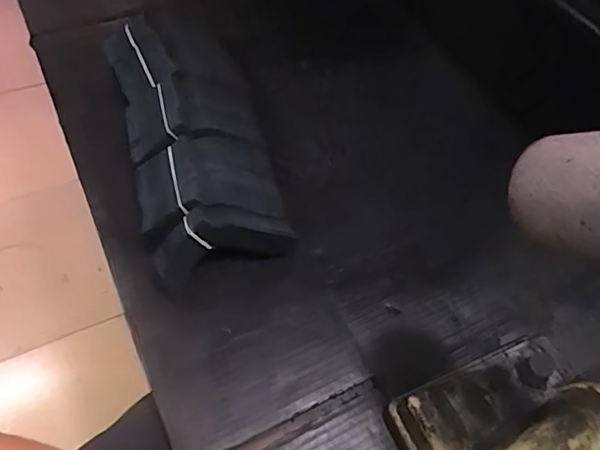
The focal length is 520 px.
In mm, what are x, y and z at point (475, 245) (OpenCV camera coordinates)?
(203, 24, 599)

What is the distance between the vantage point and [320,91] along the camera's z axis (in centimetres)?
71.4

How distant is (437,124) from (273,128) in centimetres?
24.5

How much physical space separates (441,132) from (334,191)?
20.4 centimetres

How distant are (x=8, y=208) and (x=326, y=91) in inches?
45.14

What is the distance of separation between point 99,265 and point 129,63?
33.09 inches

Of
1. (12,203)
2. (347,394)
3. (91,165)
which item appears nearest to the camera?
(347,394)

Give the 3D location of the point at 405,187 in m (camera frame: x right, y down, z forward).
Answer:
(0.134, -0.047, 0.656)

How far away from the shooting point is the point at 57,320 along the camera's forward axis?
53.59 inches

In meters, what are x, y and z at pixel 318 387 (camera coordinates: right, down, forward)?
(0.018, 0.157, 0.502)

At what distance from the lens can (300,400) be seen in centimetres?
49.4

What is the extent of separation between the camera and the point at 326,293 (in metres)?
0.56

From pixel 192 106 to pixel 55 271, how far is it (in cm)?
99.0

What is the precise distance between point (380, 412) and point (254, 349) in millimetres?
137

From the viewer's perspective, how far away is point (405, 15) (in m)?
0.95

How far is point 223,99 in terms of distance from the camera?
0.65 meters

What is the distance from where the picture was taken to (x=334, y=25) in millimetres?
912

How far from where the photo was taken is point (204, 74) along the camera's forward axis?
655 millimetres

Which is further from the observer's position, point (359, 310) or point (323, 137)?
point (323, 137)

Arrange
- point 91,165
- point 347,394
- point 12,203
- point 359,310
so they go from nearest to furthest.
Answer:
point 347,394 < point 359,310 < point 91,165 < point 12,203

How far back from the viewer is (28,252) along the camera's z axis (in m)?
1.42

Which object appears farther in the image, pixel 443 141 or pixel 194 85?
pixel 443 141

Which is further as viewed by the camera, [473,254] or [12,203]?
[12,203]
